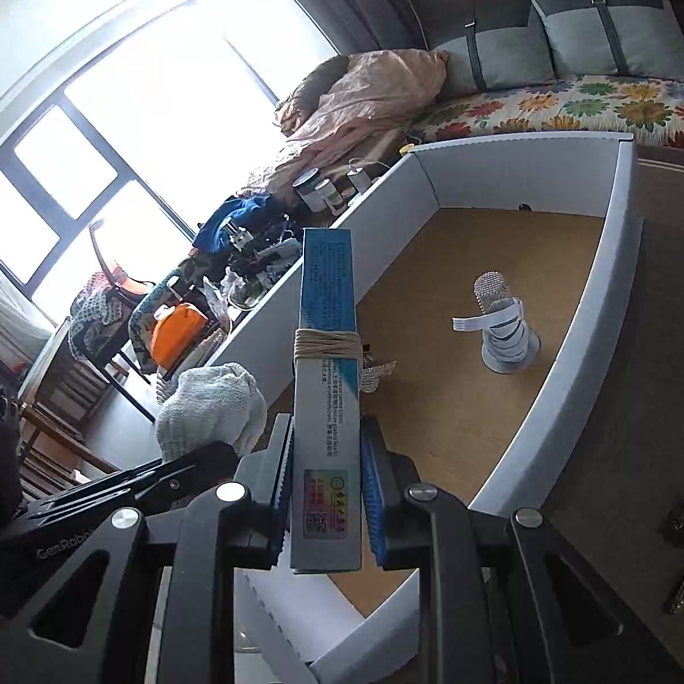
Q1. If I poke the glove on its right side, will it slide toward the centre of the photo?
A1. no

Q2. From the viewpoint of someone standing in front of the camera but facing toward the lens, on which side, left or right, does the glove sit relative to the strap-wrapped roll?
A2. right

